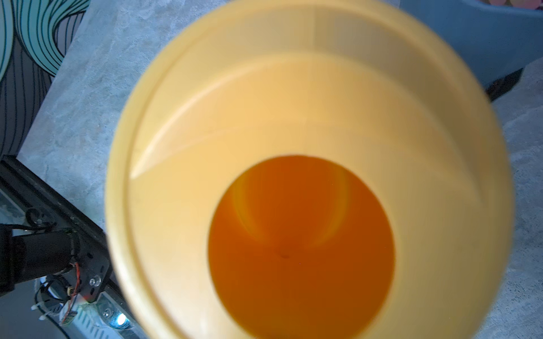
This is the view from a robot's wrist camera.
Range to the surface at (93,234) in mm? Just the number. 320
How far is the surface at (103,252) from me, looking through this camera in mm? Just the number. 308
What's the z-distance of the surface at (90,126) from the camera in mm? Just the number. 339
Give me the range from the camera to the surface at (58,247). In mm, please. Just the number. 298
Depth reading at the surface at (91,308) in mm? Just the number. 327
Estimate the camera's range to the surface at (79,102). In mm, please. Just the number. 346
